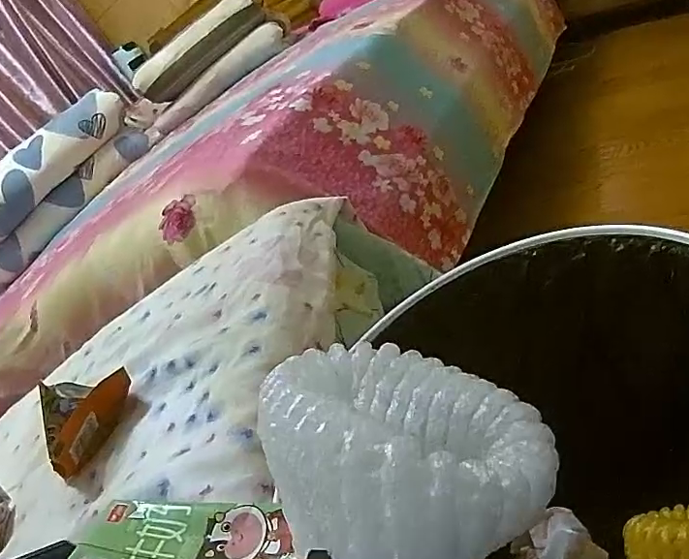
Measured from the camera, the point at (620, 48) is 172.8 cm away.
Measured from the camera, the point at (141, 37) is 317.2 cm away.
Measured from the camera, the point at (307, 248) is 39.8 cm away.
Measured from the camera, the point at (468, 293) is 26.6 cm away.
